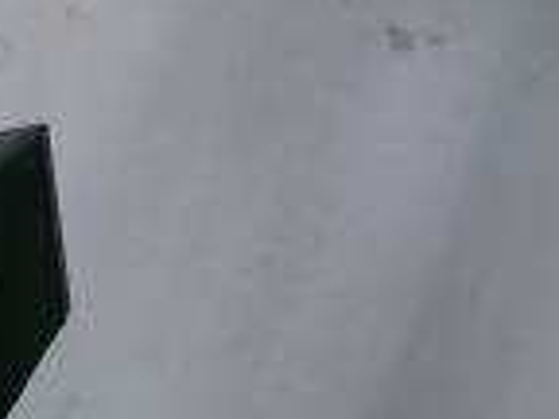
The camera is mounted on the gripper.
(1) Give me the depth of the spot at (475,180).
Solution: about 229 millimetres
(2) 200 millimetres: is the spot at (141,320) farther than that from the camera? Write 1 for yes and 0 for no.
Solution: 1
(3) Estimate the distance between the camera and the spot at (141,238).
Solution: about 245 millimetres
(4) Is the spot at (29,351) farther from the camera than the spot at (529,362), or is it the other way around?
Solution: the spot at (529,362)
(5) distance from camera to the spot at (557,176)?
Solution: about 225 millimetres
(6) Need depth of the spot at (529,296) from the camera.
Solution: about 223 millimetres
